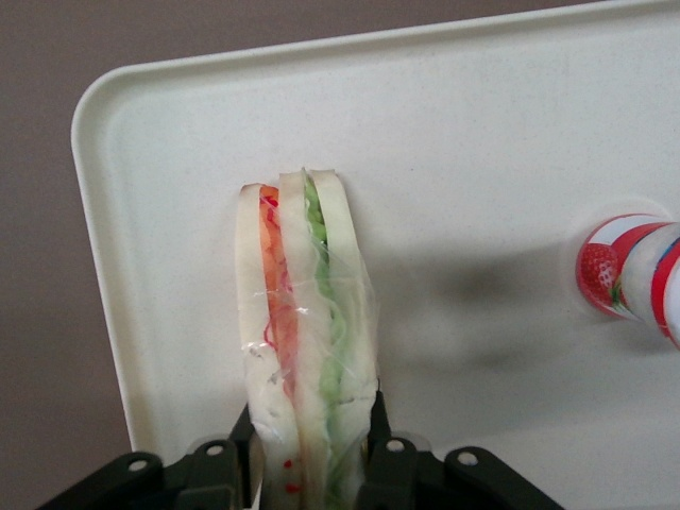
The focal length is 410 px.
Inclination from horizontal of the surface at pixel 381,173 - 1 degree
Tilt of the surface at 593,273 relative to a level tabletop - 87 degrees
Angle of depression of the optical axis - 82 degrees
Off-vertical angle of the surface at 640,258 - 1 degree
